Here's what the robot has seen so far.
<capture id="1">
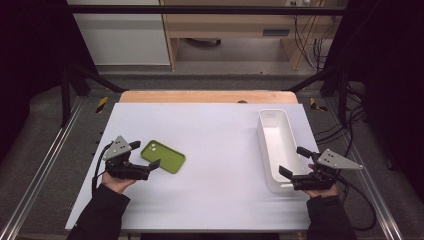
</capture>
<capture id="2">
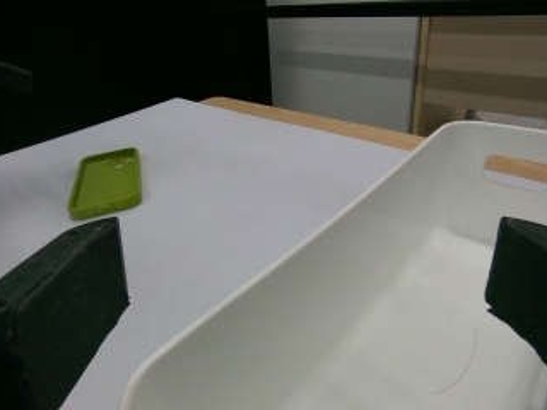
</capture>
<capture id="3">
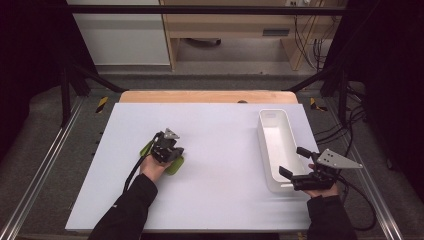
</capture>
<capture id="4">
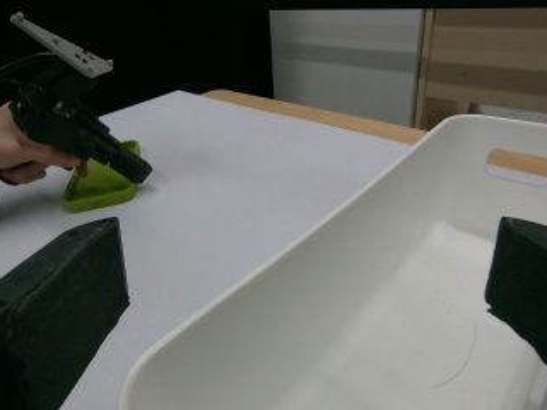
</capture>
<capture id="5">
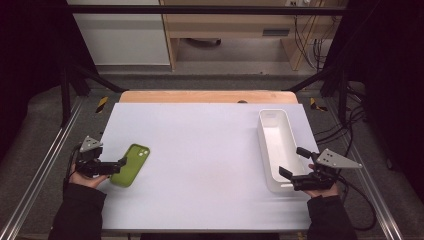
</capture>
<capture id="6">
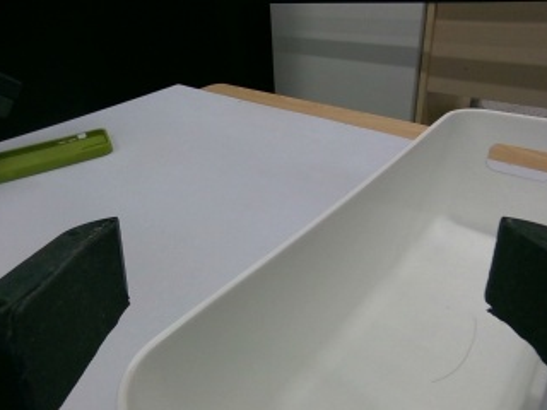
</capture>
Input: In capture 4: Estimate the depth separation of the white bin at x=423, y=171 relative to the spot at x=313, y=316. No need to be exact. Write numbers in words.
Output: Six centimetres
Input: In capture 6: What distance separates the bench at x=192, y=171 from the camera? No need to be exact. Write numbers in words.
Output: Forty-three centimetres
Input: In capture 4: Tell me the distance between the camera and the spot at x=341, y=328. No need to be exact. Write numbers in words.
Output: Twenty-two centimetres
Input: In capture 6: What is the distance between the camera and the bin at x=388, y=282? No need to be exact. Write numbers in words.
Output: Twenty-five centimetres
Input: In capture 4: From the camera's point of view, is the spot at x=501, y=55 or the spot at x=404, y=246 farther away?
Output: The spot at x=501, y=55
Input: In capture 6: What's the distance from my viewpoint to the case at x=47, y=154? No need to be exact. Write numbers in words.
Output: Forty-eight centimetres
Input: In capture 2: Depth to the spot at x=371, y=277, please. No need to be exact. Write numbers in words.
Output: Twenty-three centimetres
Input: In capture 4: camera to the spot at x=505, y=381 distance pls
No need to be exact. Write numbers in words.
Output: Nineteen centimetres
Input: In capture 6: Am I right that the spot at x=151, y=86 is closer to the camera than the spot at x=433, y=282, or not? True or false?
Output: False
